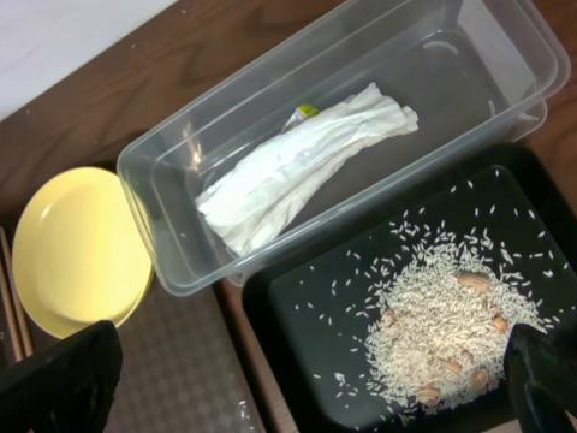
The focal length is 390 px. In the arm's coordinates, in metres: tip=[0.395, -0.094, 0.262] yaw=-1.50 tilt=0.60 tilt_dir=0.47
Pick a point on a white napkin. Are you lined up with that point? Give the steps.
White napkin: at (259, 196)
Where the gripper would land if it went straight down: (385, 289)
Offset right in the picture ≈ -0.106 m
Offset up in the picture ≈ 0.082 m
Picture right, in the arm's axes = (cos(yaw), sin(yaw)) = (cos(-1.50), sin(-1.50)) = (0.071, -0.997)
Picture up, in the arm's axes = (-sin(yaw), cos(yaw)) = (0.997, 0.071)
Move = offset right · picture right + offset up · picture up = -0.106 · (0.071, -0.997) + 0.082 · (0.997, 0.071) = (0.074, 0.112) m
Target = tip + move = (0.395, -0.094) + (0.074, 0.112) = (0.469, 0.018) m
Distance to move = √(0.074² + 0.112²) = 0.134 m
Lined up (within 0.02 m)? 0.134 ≥ 0.02, so no
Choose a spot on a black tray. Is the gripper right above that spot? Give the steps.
Black tray: at (304, 347)
Where the gripper would land if it went straight down: (385, 289)
Offset right in the picture ≈ -0.076 m
Offset up in the picture ≈ -0.055 m
Picture right, in the arm's axes = (cos(yaw), sin(yaw)) = (cos(-1.50), sin(-1.50)) = (0.071, -0.997)
Picture up, in the arm's axes = (-sin(yaw), cos(yaw)) = (0.997, 0.071)
Move = offset right · picture right + offset up · picture up = -0.076 · (0.071, -0.997) + (-0.055) · (0.997, 0.071) = (-0.060, 0.072) m
Target = tip + move = (0.395, -0.094) + (-0.060, 0.072) = (0.335, -0.022) m
Distance to move = √((-0.060)² + 0.072²) = 0.094 m
Lined up (within 0.02 m)? 0.094 ≥ 0.02, so no
